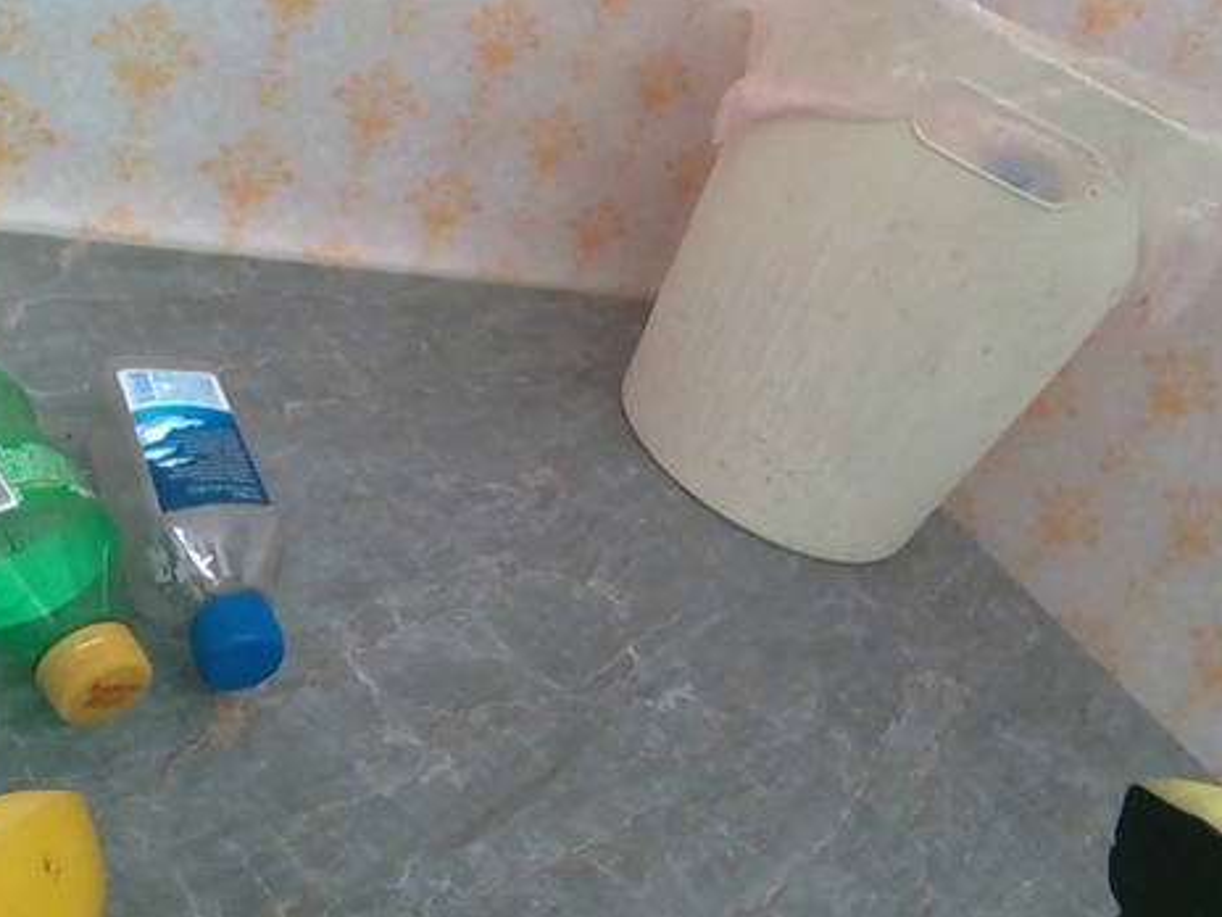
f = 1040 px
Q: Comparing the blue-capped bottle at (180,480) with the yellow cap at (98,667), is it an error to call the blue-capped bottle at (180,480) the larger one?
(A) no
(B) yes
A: (A) no
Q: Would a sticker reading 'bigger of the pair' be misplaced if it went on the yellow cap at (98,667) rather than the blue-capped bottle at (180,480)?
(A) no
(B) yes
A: (B) yes
